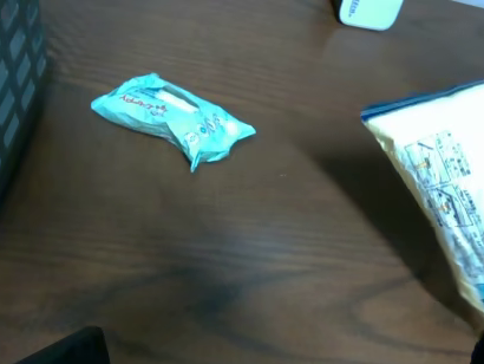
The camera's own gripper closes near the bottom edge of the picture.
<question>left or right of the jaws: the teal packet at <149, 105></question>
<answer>Left</answer>
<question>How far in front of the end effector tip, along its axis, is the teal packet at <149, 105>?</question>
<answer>0.270 m</answer>
